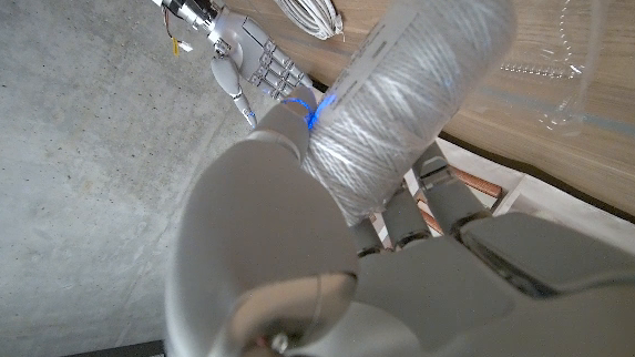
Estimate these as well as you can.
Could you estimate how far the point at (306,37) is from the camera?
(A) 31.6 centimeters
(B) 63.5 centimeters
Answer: B
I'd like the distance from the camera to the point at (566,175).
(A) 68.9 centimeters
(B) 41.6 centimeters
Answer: B
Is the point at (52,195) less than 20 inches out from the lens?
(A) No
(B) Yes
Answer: A
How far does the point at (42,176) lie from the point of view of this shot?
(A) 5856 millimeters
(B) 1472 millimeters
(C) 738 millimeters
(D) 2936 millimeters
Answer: C
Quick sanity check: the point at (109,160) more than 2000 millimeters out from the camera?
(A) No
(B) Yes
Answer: A
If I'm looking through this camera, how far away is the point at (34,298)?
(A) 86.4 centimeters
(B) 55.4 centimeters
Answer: A
